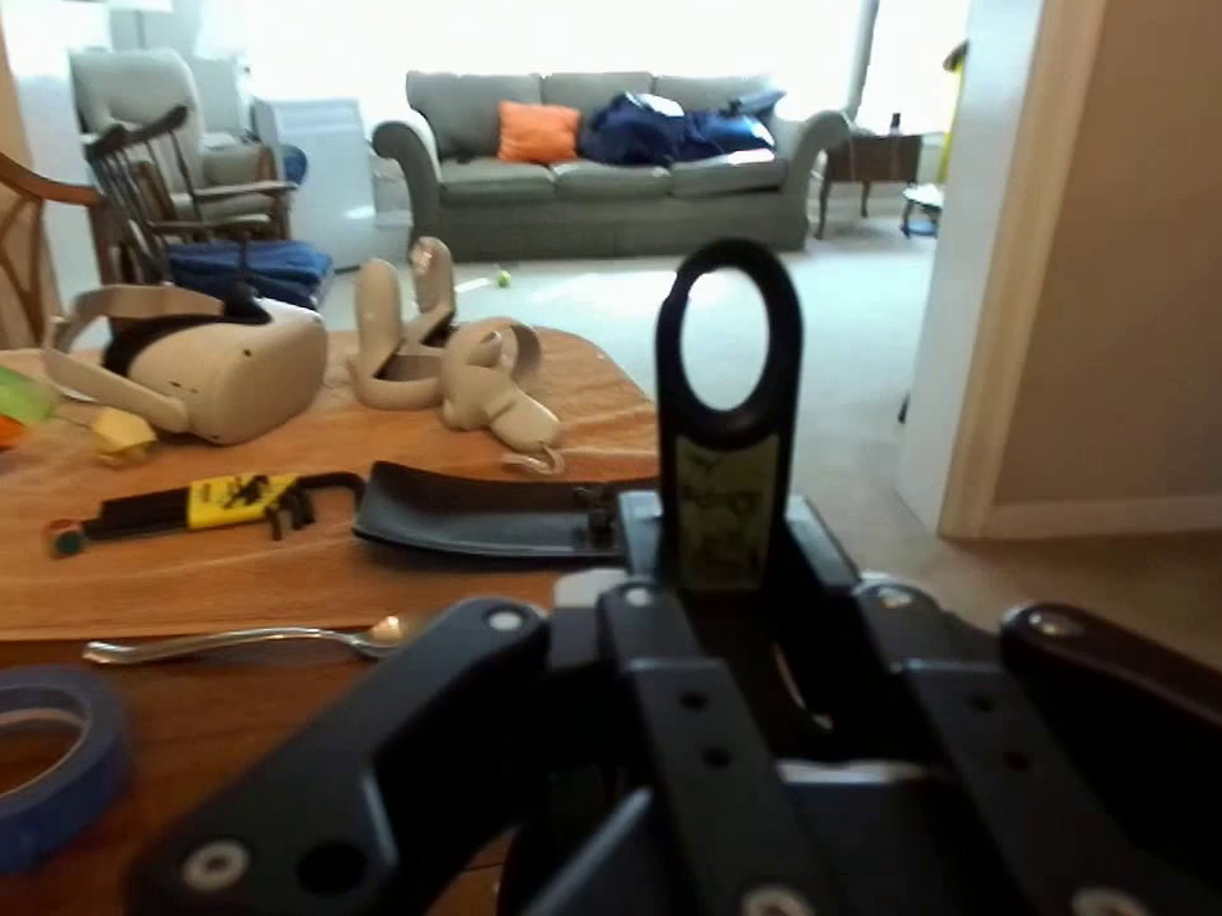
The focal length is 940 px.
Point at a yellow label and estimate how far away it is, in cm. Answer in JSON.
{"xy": [232, 497], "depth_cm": 63.1}
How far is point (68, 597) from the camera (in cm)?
54.8
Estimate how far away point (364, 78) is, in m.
4.55
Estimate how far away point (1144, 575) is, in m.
1.99
